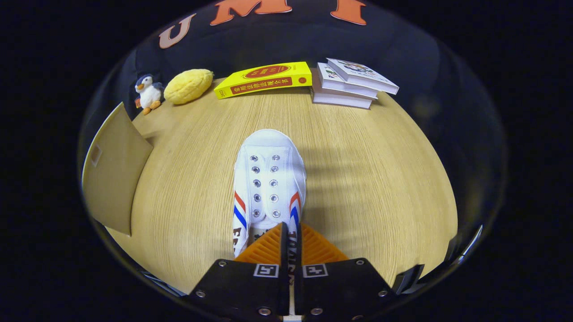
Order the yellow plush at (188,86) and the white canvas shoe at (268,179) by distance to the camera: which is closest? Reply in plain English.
The white canvas shoe, I think.
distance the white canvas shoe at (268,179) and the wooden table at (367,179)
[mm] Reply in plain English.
It comes to 145 mm.
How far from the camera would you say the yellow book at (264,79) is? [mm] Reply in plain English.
297 mm.
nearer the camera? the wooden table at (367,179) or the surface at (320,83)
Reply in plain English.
The wooden table at (367,179).
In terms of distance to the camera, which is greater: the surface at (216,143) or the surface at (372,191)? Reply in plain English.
Looks like the surface at (216,143).
